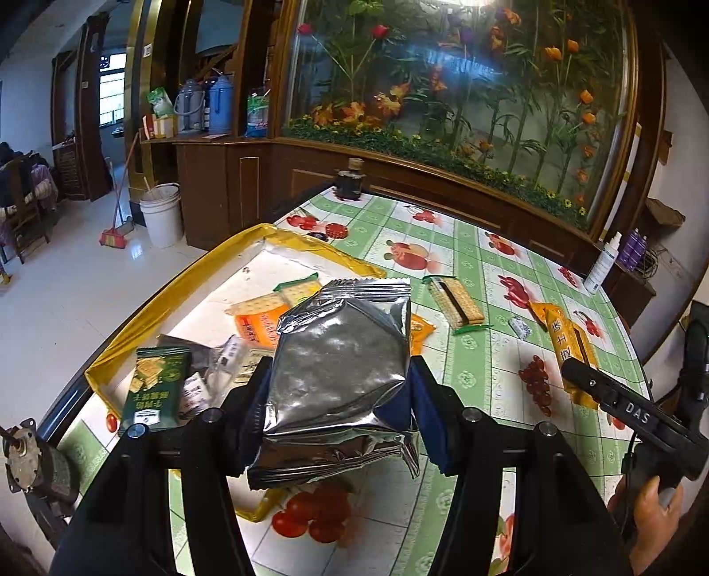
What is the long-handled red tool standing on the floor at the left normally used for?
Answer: Sweeping the floor
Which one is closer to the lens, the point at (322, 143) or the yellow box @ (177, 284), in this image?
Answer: The yellow box @ (177, 284)
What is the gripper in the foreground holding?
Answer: A shiny silver packet
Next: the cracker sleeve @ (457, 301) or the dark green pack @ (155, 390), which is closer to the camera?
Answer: The dark green pack
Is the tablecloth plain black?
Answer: No
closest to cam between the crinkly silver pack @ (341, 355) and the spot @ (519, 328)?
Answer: The crinkly silver pack
